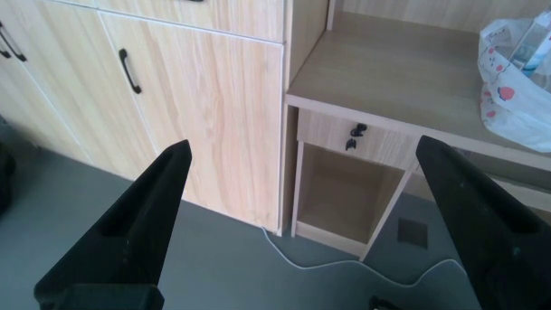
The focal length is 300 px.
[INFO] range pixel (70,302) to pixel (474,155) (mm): 742
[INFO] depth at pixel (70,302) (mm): 65
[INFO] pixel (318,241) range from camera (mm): 1111
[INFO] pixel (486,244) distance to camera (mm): 88
